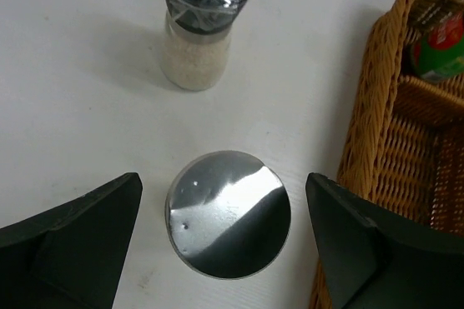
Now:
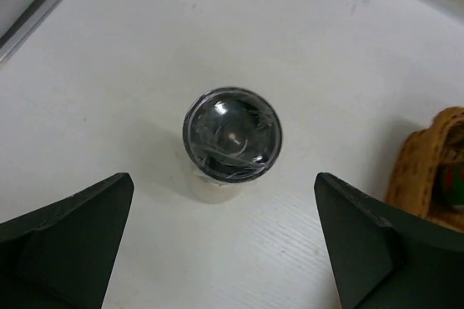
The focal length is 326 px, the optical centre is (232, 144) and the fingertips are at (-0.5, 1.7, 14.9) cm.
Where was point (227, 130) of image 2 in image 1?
out of view
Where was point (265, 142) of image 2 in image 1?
out of view
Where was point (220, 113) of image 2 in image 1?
out of view
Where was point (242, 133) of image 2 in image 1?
out of view
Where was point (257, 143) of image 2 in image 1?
out of view
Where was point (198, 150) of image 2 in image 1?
out of view
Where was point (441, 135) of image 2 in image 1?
[405, 11]
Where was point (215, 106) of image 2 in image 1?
out of view
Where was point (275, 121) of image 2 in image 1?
out of view
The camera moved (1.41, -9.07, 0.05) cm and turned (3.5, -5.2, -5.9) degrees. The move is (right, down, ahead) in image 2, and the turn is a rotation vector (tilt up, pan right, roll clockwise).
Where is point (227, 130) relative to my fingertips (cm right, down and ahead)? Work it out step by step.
Same point in image 1: out of view, so can't triangulate
Estimated depth: about 20.1 cm
Right of the camera = (x - centre x) * depth / focal length = (227 - 232) * 20.1 / 326 = -0.3 cm
Down from the camera = (y - centre y) * depth / focal length = (130 - 144) * 20.1 / 326 = -0.9 cm
From the fingertips = (right, down, depth) - fingertips = (-0.3, -0.9, 20.1) - (-0.5, 1.7, 14.9) = (0.2, -2.6, 5.2) cm
Between the fingers? no
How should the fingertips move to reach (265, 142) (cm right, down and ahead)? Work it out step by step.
Same point in image 1: out of view, so can't triangulate
Estimated depth: about 20.3 cm
Right of the camera = (x - centre x) * depth / focal length = (265 - 232) * 20.3 / 326 = 2.1 cm
Down from the camera = (y - centre y) * depth / focal length = (142 - 144) * 20.3 / 326 = -0.1 cm
From the fingertips = (right, down, depth) - fingertips = (2.1, -0.1, 20.3) - (-0.5, 1.7, 14.9) = (2.6, -1.8, 5.4) cm
Between the fingers? no
